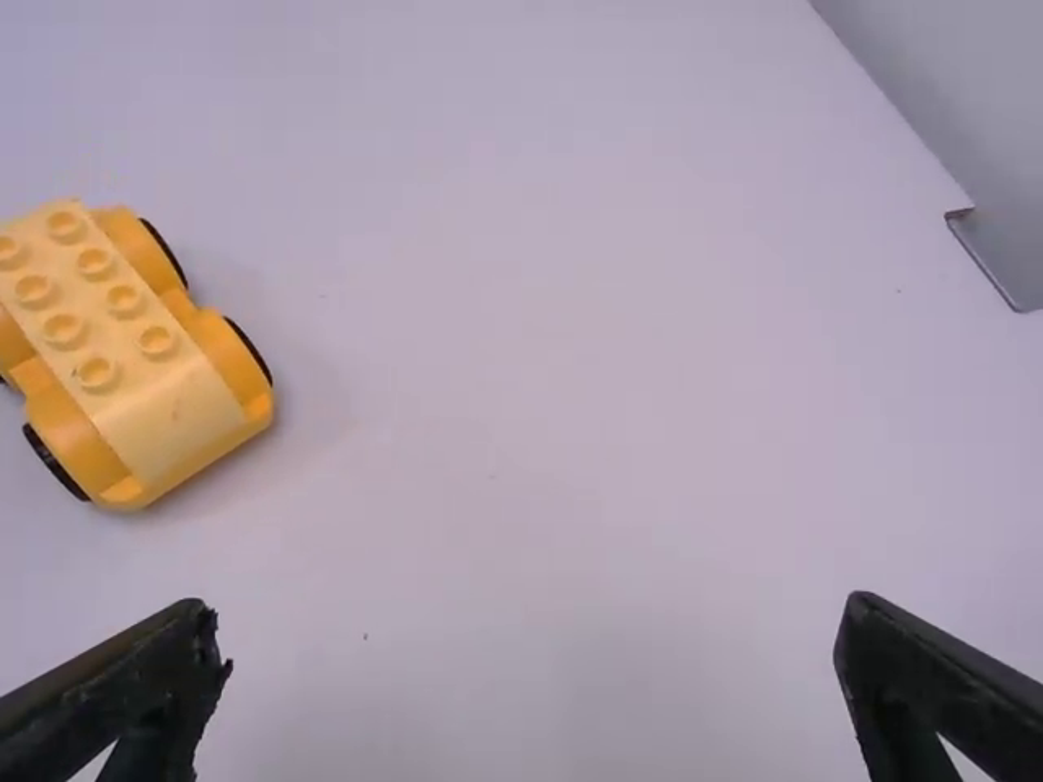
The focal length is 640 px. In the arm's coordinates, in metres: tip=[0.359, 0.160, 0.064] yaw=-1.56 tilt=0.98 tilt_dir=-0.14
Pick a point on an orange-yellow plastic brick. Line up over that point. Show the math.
Orange-yellow plastic brick: pixel (139, 382)
Spot straight below the gripper: (452, 692)
Offset right in the picture ≈ -0.090 m
Offset up in the picture ≈ 0.069 m
Picture right, in the arm's axes = (cos(yaw), sin(yaw)) = (cos(-1.56), sin(-1.56)) = (0.011, -1.000)
Picture up, in the arm's axes = (-sin(yaw), cos(yaw)) = (1.000, 0.011)
Move = offset right × picture right + offset up × picture up = -0.090 × (0.011, -1.000) + 0.069 × (1.000, 0.011) = (0.068, 0.091) m
New position = tip + move = (0.359, 0.160) + (0.068, 0.091) = (0.427, 0.251) m
Length of the move = √(0.068² + 0.091²) = 0.114 m
Lined up before moving (within 0.02 m)? 0.114 ≥ 0.02, so no
